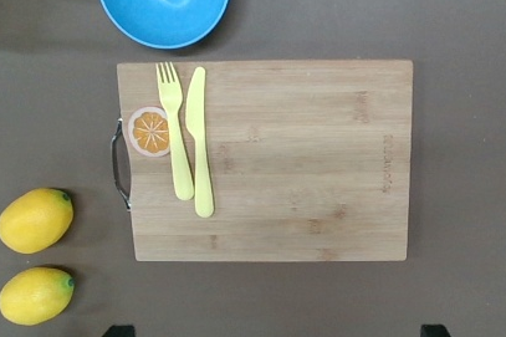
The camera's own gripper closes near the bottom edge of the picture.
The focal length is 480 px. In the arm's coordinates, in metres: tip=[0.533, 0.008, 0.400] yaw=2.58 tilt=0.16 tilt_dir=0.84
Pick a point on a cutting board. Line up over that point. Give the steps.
Cutting board: at (310, 136)
Going straight down, the gripper lands at: (309, 122)
Error right in the image ~ 0.000 m
Error up in the image ~ -0.015 m
Image right, in the arm's axes = (cos(yaw), sin(yaw)) = (cos(2.58), sin(2.58)) = (-0.846, 0.533)
Image up, in the arm's axes = (-sin(yaw), cos(yaw)) = (-0.533, -0.846)
Move = error right * image right + error up * image up = 0.000 * (-0.846, 0.533) + (-0.015) * (-0.533, -0.846) = (0.008, 0.013) m
New position = tip + move = (0.533, 0.008) + (0.008, 0.013) = (0.541, 0.021) m
Length of the move = sqrt(0.008**2 + 0.013**2) = 0.015 m
Lined up to begin with (within 0.02 m)? 0.015 < 0.02, so yes
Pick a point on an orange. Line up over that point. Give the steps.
Orange: at (149, 141)
Going straight down, the gripper lands at: (309, 122)
Error right in the image ~ -0.182 m
Error up in the image ~ -0.017 m
Image right, in the arm's axes = (cos(yaw), sin(yaw)) = (cos(2.58), sin(2.58)) = (-0.846, 0.533)
Image up, in the arm's axes = (-sin(yaw), cos(yaw)) = (-0.533, -0.846)
Move = error right * image right + error up * image up = -0.182 * (-0.846, 0.533) + (-0.017) * (-0.533, -0.846) = (0.163, -0.083) m
New position = tip + move = (0.533, 0.008) + (0.163, -0.083) = (0.696, -0.075) m
Length of the move = sqrt(0.163**2 + (-0.083)**2) = 0.183 m
Lined up to begin with (within 0.02 m)? 0.183 >= 0.02, so no
